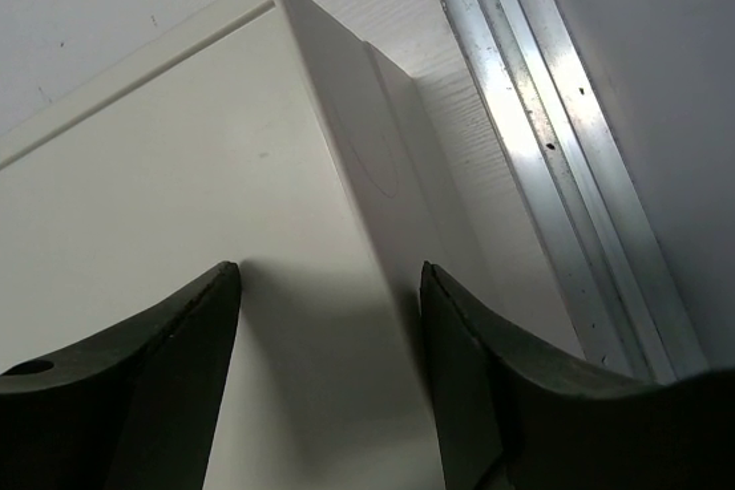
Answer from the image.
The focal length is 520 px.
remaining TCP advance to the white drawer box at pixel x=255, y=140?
2.6 cm forward.

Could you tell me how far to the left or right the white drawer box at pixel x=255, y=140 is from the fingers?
That's 2.1 cm to the left.

